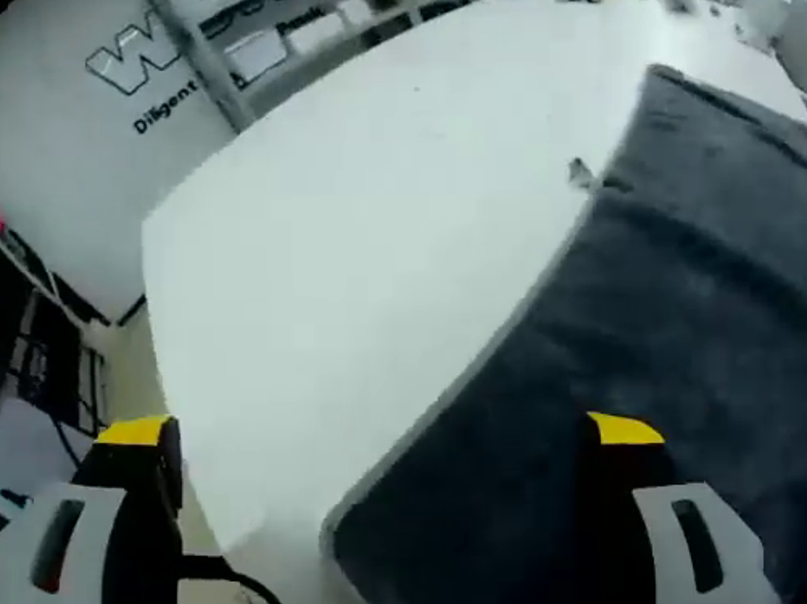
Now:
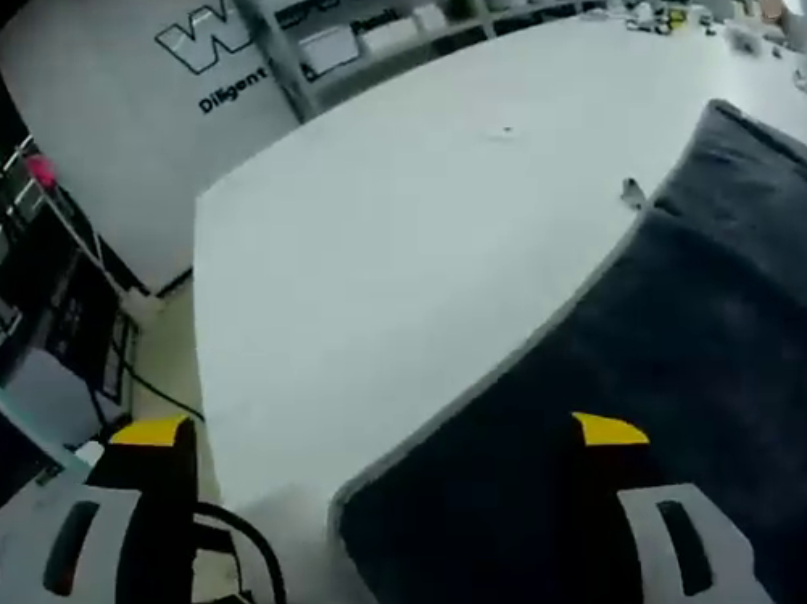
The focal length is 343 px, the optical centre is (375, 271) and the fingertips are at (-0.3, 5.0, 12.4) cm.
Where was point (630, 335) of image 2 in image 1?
[591, 324]
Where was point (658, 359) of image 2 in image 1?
[620, 345]
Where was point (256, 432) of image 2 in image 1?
[236, 457]
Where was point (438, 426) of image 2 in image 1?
[413, 442]
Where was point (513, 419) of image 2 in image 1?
[483, 425]
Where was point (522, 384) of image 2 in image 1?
[491, 387]
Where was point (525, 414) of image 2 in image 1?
[495, 419]
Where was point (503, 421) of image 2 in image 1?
[474, 428]
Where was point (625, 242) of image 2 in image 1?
[578, 226]
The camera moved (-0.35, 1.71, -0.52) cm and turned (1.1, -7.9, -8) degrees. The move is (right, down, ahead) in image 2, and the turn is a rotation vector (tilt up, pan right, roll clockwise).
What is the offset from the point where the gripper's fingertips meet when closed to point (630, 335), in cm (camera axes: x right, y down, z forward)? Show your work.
Match in image 1: (591, 324)
Lens distortion: significant, but it mostly cancels in the depth
Corrected for the turn = (591, 324) rotated by (-1.1, 7.9, 8) degrees = (653, 373)
Disparity in y = 373 - 335 = 38 px
Pixels from centre = 373 - 271 = 102 px
Depth = (focal length · move down - pixels from centre · move ahead) / disparity = (343 · 1.71 - 102 · (-0.52)) / 38 = (586.53 - (-53.04)) / 38 = 639.57 / 38 = 16.8 cm
Right of the camera ≈ 15.9 cm
Down from the camera ≈ 4.0 cm
Offset = (right, down, depth) - fingertips = (15.9, 4.0, 16.8) - (-0.3, 5.0, 12.4) = (16.2, -1.0, 4.4) cm
Between the fingers? no
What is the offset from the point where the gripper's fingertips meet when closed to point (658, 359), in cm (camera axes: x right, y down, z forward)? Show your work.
Match in image 1: (620, 345)
Lens distortion: significant, but it mostly cancels in the depth
Corrected for the turn = (620, 345) rotated by (-1.1, 7.9, 8) degrees = (686, 402)
Disparity in y = 402 - 359 = 43 px
Pixels from centre = 402 - 271 = 131 px
Depth = (focal length · move down - pixels from centre · move ahead) / disparity = (343 · 1.71 - 131 · (-0.52)) / 43 = (586.53 - (-68.12)) / 43 = 654.65 / 43 = 15.2 cm
Right of the camera ≈ 17.4 cm
Down from the camera ≈ 5.4 cm
Offset = (right, down, depth) - fingertips = (17.4, 5.4, 15.2) - (-0.3, 5.0, 12.4) = (17.7, 0.4, 2.8) cm
Between the fingers? no
